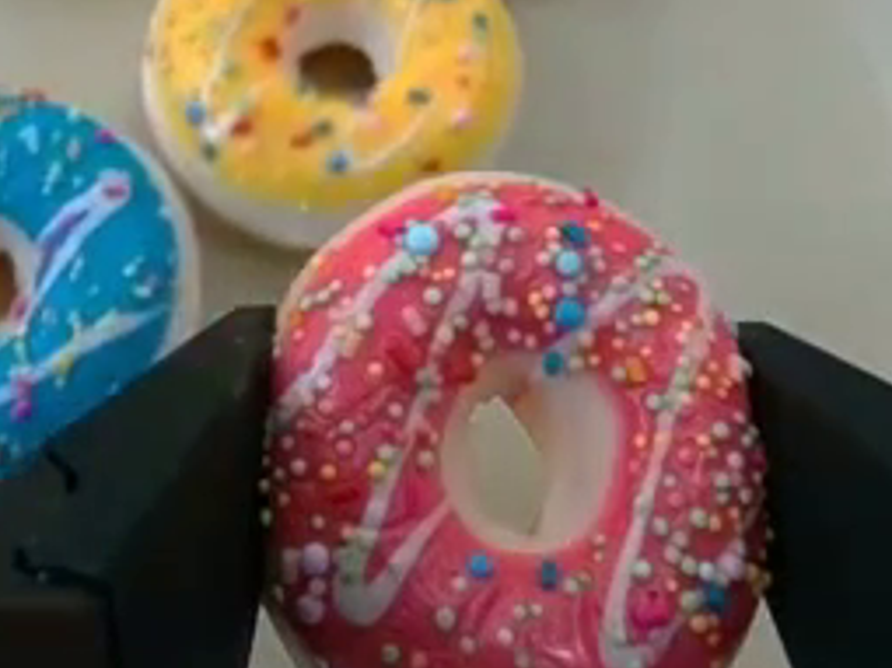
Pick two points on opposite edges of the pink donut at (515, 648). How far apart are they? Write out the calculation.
Real span: about 4.0 cm
Edge pixels: (267, 477), (760, 477)
Apparent span = 760 - 267 = 493 px
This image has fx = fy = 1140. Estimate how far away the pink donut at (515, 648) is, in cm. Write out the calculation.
Distance = focal length * real span / apparent span = 1140 * 4.0 / 493 = 9.2 cm
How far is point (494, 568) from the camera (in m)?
0.089
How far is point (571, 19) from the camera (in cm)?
17.6
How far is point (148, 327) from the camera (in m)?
0.131
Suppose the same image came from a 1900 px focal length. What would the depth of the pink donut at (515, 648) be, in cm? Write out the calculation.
Distance = focal length * real span / apparent span = 1900 * 4.0 / 493 = 15.4 cm
